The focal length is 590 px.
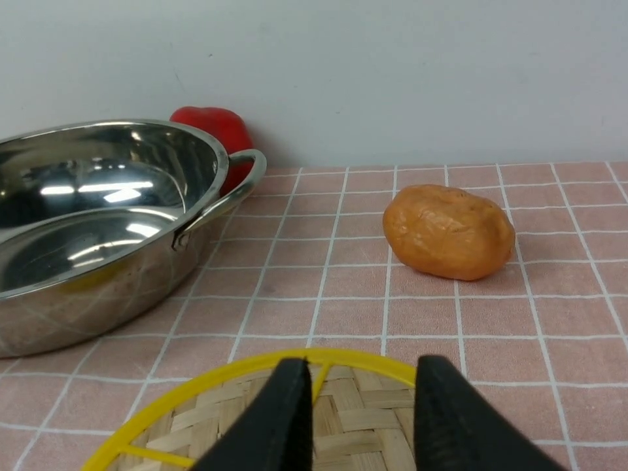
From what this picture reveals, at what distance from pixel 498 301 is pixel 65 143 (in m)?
0.37

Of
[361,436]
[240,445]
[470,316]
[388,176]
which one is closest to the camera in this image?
[240,445]

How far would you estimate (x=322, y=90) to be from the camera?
1.778 ft

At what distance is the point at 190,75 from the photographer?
55.8 cm

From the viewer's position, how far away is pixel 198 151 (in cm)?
45.5

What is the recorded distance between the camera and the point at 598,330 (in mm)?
336

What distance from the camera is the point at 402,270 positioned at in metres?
0.42

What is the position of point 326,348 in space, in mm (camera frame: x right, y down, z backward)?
(8, 69, -357)

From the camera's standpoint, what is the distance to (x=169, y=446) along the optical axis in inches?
11.30

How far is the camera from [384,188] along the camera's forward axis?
0.52 m

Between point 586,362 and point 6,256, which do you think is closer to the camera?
point 586,362

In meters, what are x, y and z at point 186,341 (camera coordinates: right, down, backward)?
(-0.083, 0.069, -0.391)

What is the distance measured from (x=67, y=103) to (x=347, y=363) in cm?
43.1

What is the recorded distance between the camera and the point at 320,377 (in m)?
0.31

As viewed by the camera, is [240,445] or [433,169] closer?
[240,445]

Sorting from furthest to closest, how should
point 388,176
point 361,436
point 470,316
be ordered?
point 388,176, point 470,316, point 361,436

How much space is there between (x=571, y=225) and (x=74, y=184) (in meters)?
0.40

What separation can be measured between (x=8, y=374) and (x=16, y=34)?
13.08 inches

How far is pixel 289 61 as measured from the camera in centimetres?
53.1

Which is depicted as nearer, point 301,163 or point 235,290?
point 235,290

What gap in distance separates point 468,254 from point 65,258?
309mm

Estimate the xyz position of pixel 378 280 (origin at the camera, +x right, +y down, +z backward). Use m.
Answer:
(0.045, 0.031, -0.411)

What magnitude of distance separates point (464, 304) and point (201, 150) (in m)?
0.22
